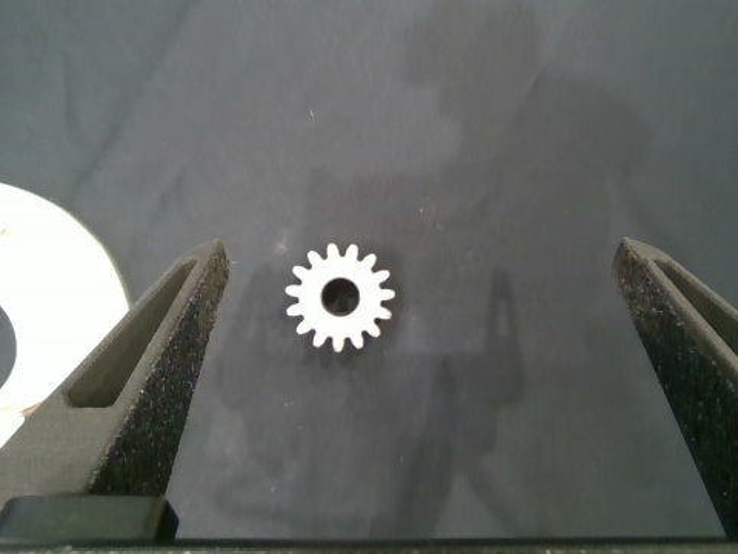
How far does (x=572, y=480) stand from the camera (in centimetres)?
22.5

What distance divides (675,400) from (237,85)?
19.8 centimetres

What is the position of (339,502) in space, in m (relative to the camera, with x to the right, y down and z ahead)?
(-0.013, 0.100, 0.220)

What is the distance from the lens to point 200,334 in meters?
0.11

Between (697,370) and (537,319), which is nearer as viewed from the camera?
(697,370)

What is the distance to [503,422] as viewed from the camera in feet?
0.73

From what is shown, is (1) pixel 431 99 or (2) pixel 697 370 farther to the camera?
(1) pixel 431 99

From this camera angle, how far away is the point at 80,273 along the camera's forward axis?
208 millimetres

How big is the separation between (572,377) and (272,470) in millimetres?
140

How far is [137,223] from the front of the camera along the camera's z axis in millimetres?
214

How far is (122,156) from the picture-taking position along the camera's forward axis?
21.3cm

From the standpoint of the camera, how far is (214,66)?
215mm

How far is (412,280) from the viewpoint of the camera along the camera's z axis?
22.0cm

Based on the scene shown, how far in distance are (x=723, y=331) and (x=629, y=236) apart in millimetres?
145

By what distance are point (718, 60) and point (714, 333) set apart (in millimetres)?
201

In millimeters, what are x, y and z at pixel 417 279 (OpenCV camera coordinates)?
(21, 1, 221)

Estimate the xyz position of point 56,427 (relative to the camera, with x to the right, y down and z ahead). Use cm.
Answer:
(-4.5, 2.2, 7.2)

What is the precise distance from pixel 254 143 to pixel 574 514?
220 mm

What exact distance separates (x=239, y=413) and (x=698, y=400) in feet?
0.58

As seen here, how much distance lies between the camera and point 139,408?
7.8 cm

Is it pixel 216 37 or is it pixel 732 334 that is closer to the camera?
pixel 732 334
